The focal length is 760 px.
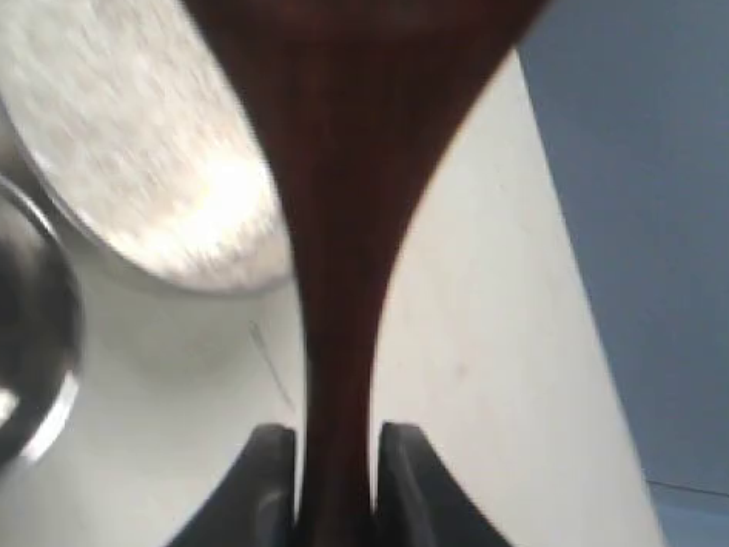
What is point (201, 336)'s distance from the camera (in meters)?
0.282

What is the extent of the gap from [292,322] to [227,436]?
0.056 meters

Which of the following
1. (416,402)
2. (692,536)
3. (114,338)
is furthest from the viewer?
(692,536)

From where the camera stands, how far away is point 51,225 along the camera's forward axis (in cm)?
22.9

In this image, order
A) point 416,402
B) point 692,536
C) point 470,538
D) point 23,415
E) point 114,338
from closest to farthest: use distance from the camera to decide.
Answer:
point 470,538 → point 23,415 → point 114,338 → point 416,402 → point 692,536

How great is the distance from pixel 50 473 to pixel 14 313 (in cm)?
5.3

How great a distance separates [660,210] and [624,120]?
0.327ft

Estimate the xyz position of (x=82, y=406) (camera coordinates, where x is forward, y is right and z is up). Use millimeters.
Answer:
(243, -91, -43)

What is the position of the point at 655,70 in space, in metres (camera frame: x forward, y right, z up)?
(0.699, 0.262, 0.184)

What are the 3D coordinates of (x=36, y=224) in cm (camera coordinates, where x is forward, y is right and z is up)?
(22.2, -9.6, 1.4)

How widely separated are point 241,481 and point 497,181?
398 mm

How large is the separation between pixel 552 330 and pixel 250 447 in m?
0.443

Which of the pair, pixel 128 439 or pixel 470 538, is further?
pixel 128 439

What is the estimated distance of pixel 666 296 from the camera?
82.0 cm

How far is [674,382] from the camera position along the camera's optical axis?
87.6 cm

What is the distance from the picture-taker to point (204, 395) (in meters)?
0.283

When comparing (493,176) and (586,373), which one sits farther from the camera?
(586,373)

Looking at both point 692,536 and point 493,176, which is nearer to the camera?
point 493,176

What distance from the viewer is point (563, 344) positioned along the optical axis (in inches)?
21.11

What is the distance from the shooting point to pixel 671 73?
0.694m

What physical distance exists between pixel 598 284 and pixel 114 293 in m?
0.693

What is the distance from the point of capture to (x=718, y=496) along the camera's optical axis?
93.6 cm

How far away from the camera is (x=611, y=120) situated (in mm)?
746
